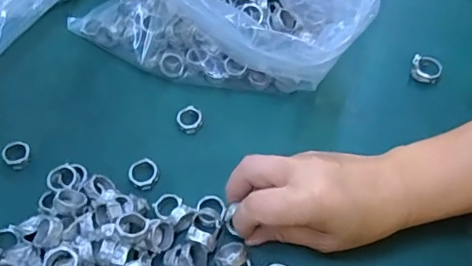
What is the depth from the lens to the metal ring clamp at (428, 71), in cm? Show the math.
Edge pixels: (410, 69), (442, 69)
Actual span parallel to the image plane ≈ 2.9 cm
Span in the image = 442 − 410 = 32 px
Focal length ≈ 480 px
Distance = focal length × actual span ÷ span in the image = 480 × 2.9 ÷ 32 = 43.5 cm
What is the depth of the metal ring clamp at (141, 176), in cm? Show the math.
Edge pixels: (143, 158), (143, 190)
Actual span parallel to the image plane ≈ 2.6 cm
Span in the image = 190 − 158 = 32 px
Distance = focal length × actual span ÷ span in the image = 480 × 2.6 ÷ 32 = 39.0 cm
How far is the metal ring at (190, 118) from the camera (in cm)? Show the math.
Edge pixels: (189, 105), (189, 134)
Actual span parallel to the image plane ≈ 2.5 cm
Span in the image = 134 − 105 = 29 px
Distance = focal length × actual span ÷ span in the image = 480 × 2.5 ÷ 29 = 41.4 cm
